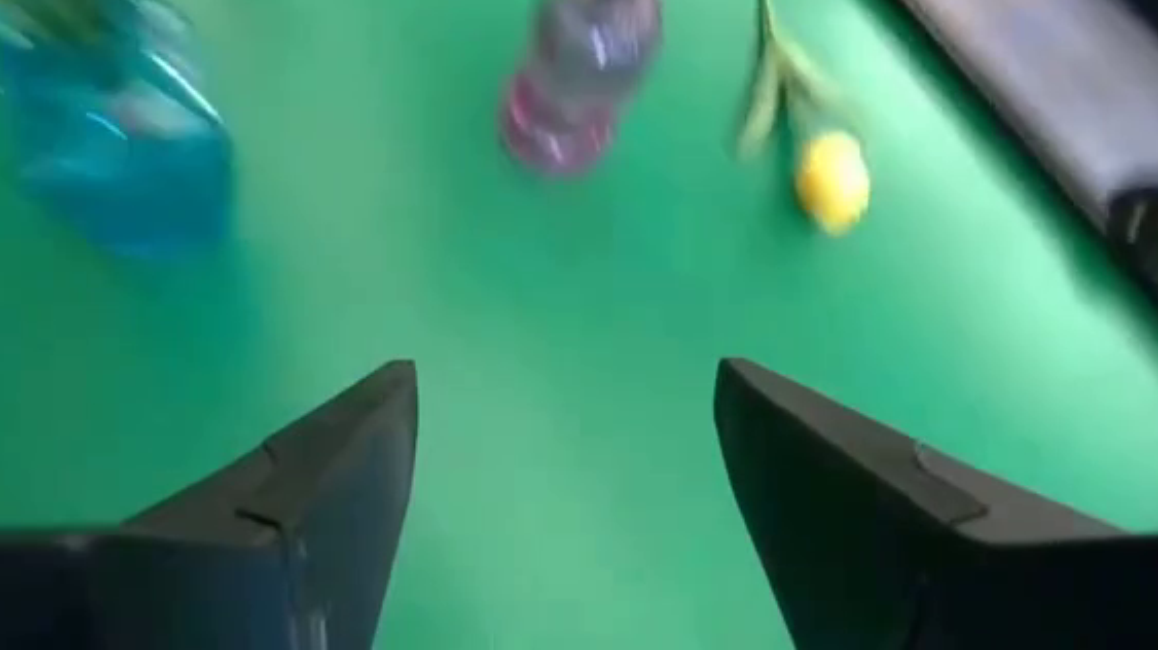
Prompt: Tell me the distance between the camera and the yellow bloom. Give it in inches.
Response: 14.9 inches

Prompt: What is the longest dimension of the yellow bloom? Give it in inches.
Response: 2.3 inches

